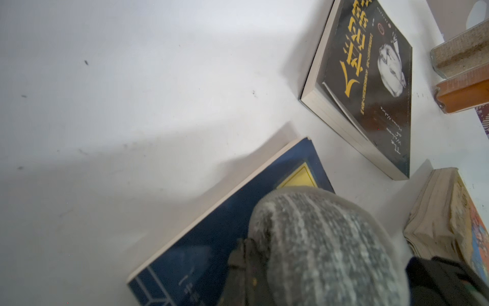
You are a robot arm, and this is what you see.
**Poking the grey cloth @ <349, 242> so it moves toward the image's vertical centre line: left or right side?**
right

**If the grey cloth @ <349, 242> had to be moved to sit on the centre marker, should it go left or right?**
left

